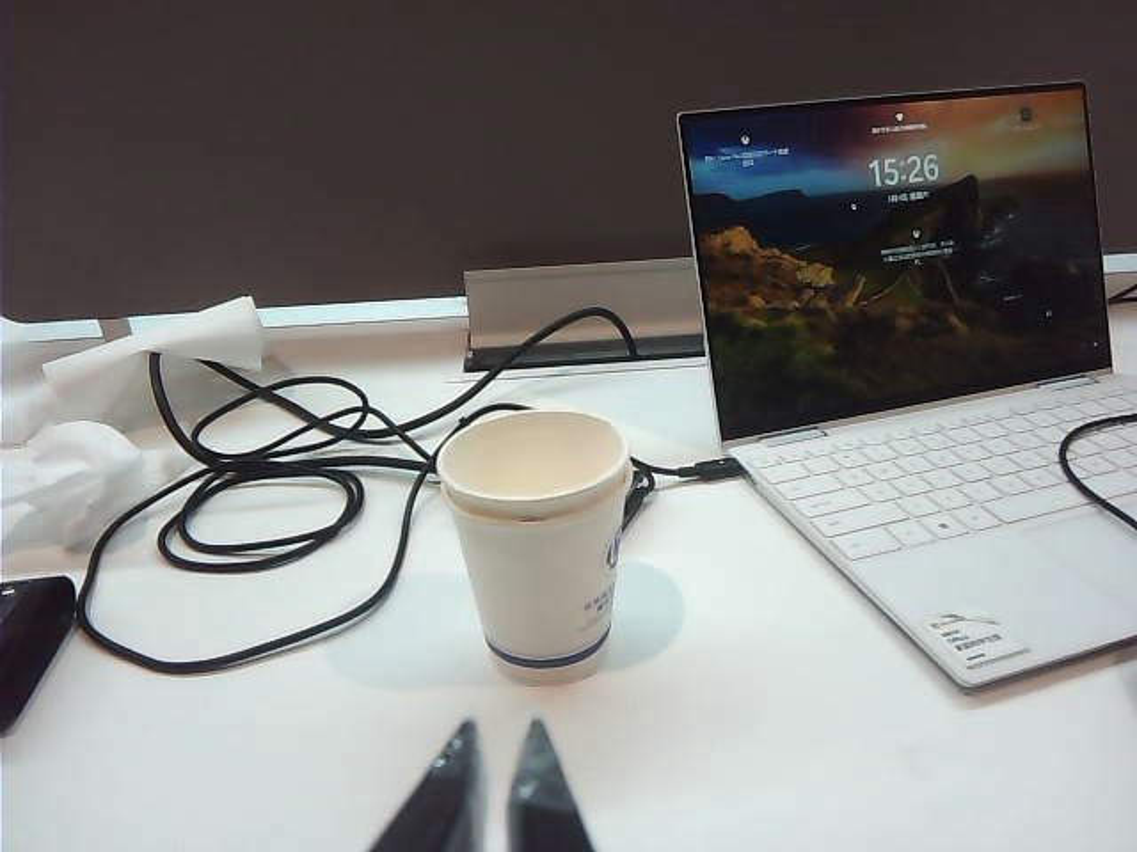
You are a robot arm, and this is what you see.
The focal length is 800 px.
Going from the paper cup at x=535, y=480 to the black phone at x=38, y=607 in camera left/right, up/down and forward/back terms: 8.5 inches to the left, 2.2 inches down and 0.4 inches forward.
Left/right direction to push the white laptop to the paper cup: left.
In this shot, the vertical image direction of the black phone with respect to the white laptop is down.
